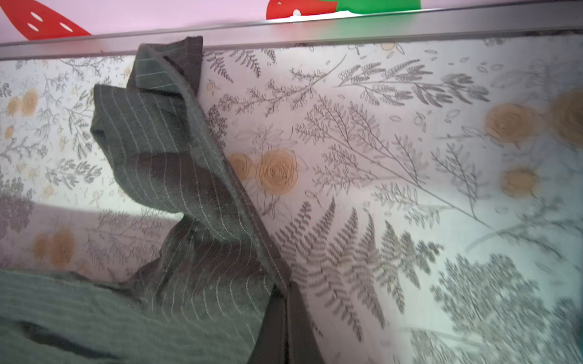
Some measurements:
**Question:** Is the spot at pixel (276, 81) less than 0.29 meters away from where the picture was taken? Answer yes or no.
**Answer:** yes

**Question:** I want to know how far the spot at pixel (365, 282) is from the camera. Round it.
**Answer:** The scene depth at the spot at pixel (365, 282) is 0.17 meters.

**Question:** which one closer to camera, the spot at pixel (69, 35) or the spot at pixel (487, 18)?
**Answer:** Of the spot at pixel (69, 35) and the spot at pixel (487, 18), nearest the camera position is the spot at pixel (487, 18).

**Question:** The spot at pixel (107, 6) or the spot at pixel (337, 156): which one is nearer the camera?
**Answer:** In the depth comparison of the spot at pixel (107, 6) and the spot at pixel (337, 156), the closer one is the spot at pixel (337, 156).

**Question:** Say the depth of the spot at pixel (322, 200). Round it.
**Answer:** From the viewpoint of this photo, the spot at pixel (322, 200) is 0.18 meters away.

